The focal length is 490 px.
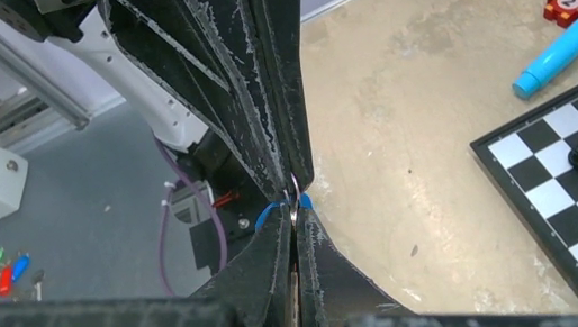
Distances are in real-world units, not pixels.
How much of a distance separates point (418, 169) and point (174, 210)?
13.75 inches

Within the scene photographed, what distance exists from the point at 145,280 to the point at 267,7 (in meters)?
0.61

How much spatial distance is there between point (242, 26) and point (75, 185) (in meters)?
0.78

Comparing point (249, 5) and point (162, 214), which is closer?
point (249, 5)

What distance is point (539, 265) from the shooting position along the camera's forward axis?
50.9 centimetres

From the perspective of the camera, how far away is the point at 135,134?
2.705ft

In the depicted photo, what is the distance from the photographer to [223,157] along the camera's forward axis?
609mm

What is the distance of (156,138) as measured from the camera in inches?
23.44

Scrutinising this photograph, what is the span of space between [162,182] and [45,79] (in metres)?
0.27

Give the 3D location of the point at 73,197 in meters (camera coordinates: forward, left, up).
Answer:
(0.807, 0.353, -0.055)

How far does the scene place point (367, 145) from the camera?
0.66 m

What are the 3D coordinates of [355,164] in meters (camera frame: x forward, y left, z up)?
(0.651, -0.089, -0.001)

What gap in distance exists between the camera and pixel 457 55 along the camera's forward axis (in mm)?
674

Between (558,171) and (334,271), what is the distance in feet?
1.71

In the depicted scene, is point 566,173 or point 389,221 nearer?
point 566,173

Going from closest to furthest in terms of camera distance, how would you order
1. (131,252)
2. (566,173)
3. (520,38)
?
(566,173), (520,38), (131,252)

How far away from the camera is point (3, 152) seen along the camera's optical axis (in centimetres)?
84.5

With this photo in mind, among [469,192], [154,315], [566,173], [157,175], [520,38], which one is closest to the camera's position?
[154,315]

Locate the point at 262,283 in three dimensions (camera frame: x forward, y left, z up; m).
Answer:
(0.088, 0.005, -0.022)

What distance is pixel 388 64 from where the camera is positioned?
2.336 feet

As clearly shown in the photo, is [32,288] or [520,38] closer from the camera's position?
[520,38]

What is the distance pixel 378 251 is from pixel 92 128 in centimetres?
56.6

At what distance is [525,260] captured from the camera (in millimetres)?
517
